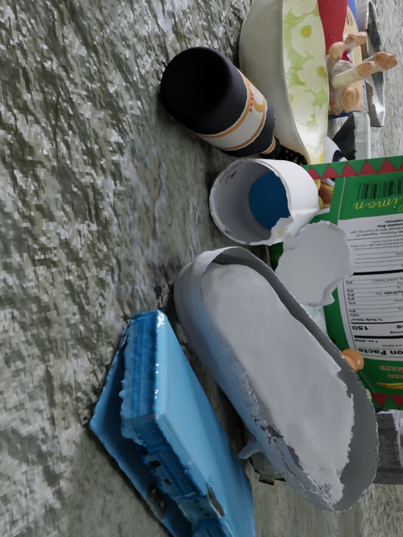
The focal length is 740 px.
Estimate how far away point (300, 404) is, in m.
0.620
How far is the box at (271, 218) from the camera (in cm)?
65.9
